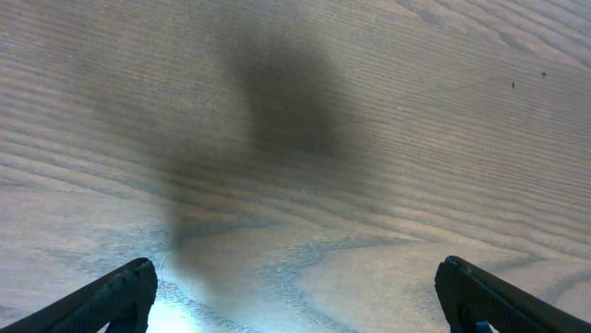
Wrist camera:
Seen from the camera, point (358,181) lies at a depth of 8.4 in.
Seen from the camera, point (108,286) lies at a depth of 2.8 in.
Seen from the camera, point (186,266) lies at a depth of 7.2 in.
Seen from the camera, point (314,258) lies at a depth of 7.8 in.
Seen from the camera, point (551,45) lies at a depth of 10.9 in.
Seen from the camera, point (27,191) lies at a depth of 6.7 in.
